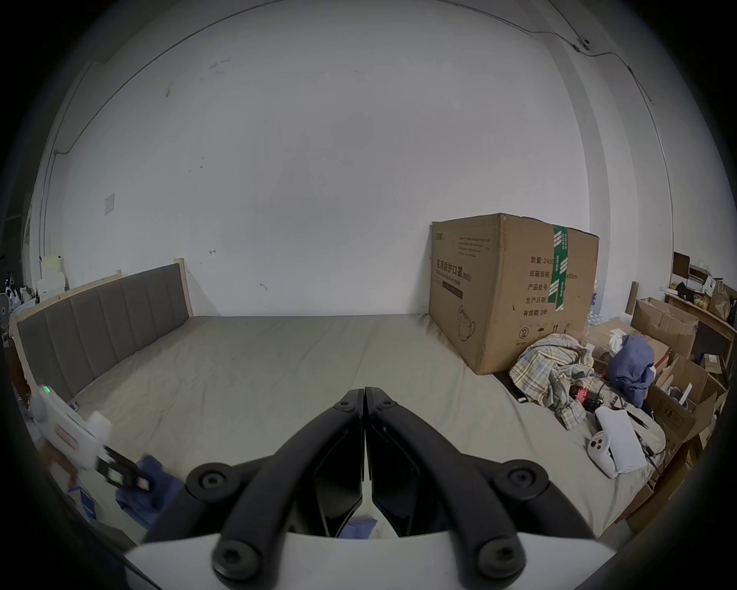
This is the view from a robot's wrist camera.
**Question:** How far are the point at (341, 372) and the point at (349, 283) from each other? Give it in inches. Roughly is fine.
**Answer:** 23 in

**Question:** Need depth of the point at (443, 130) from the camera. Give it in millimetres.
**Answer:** 931 mm

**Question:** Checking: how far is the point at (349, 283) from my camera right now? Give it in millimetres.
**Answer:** 1147 mm

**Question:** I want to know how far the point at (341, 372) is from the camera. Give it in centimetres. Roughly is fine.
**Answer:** 66 cm

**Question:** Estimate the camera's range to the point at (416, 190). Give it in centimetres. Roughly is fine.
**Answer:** 103 cm

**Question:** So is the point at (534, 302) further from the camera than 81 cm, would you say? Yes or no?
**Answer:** No

